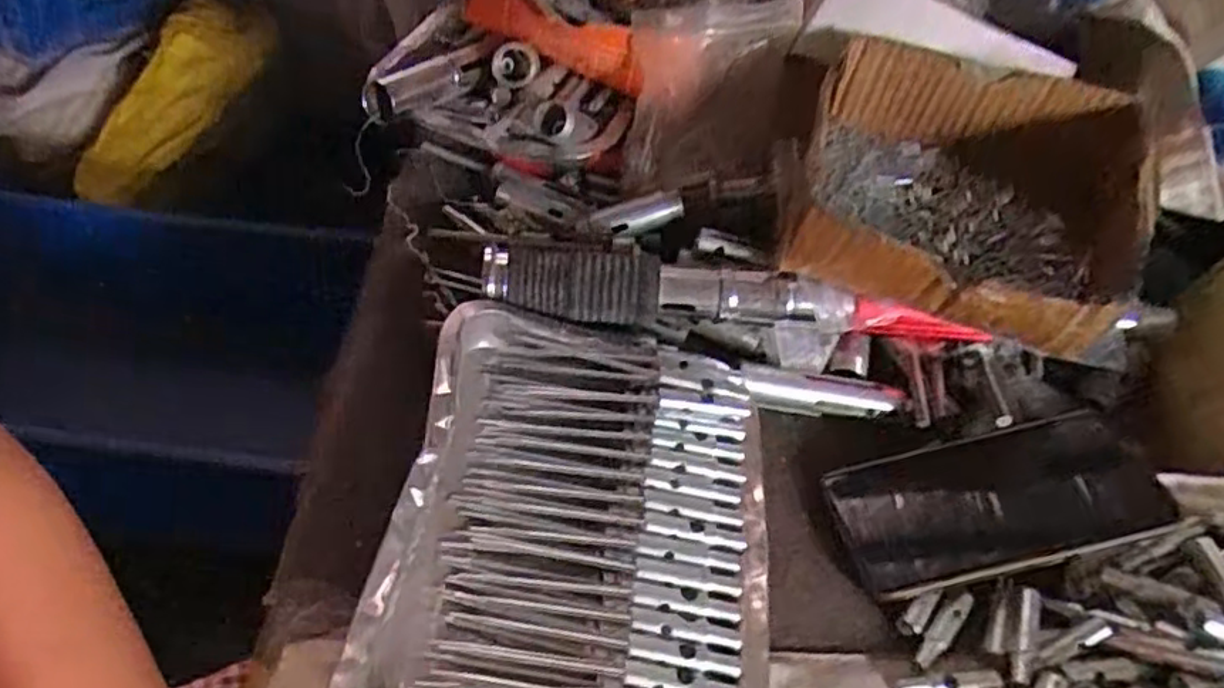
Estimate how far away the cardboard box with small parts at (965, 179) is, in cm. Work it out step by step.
Edge pixels: (775, 160), (1144, 261)
Physical size: about 22.0 cm
Size in the image = sqrt((1144 - 775)^2 + (261 - 160)^2) = 383 px
Focal length: about 810 px
Depth = focal length * physical size / size in the image = 810 * 22.0 / 383 = 46.5 cm
